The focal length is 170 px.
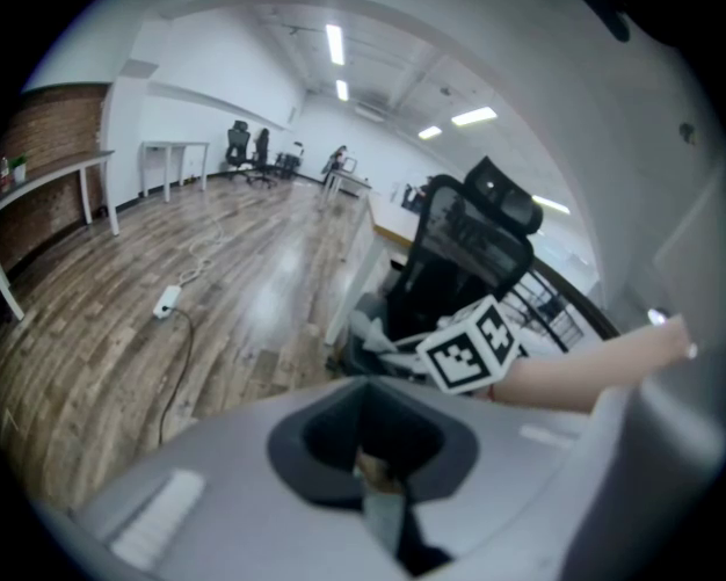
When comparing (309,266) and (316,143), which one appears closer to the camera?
(309,266)

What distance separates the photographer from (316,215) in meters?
2.65

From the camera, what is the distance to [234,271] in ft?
3.61

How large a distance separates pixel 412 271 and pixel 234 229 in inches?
71.75

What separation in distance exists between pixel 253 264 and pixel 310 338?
773 mm

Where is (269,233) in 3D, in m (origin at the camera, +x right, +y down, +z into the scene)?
(-0.992, -0.606, 1.683)

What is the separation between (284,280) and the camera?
125.3 cm

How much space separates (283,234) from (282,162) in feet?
12.95

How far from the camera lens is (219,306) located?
0.85m

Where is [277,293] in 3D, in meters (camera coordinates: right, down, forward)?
(-0.584, 0.024, 1.127)

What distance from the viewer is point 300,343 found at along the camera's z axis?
0.92 meters

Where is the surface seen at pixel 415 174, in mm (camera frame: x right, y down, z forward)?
(1677, -3708, 4845)

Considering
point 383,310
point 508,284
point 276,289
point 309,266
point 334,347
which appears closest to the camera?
point 383,310

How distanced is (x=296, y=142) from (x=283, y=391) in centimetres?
655.5

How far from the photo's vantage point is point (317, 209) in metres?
2.93

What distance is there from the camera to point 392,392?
8.8cm

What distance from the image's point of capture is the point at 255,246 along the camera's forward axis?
4.647 feet

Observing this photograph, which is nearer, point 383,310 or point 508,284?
point 383,310

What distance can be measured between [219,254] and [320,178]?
5074 mm

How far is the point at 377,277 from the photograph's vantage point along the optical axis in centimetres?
187.9

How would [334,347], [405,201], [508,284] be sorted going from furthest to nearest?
[405,201] → [334,347] → [508,284]

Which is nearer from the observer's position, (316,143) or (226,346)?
(226,346)

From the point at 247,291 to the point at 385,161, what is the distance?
567.5 centimetres
